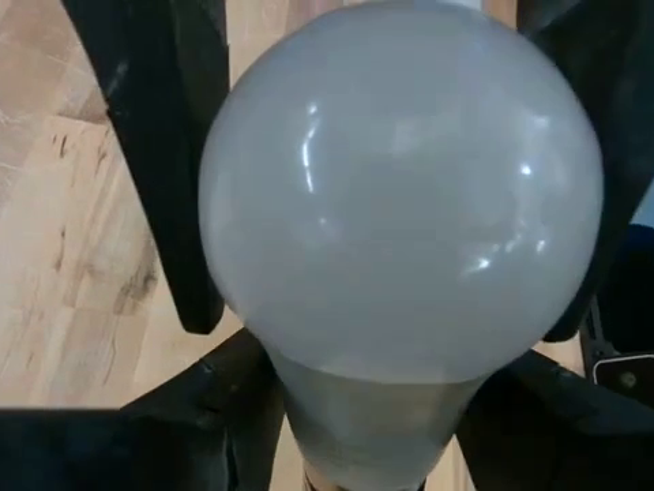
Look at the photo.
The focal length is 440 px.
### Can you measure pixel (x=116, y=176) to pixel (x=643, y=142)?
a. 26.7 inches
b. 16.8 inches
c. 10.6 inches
c

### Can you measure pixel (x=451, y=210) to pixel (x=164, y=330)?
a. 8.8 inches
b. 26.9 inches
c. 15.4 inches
a

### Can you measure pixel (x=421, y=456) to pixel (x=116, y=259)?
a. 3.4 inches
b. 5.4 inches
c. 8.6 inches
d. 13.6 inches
c

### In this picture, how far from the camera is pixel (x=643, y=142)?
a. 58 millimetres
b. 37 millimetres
a

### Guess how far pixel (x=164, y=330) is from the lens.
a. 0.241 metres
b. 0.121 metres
a

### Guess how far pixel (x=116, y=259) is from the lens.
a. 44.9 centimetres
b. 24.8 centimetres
b

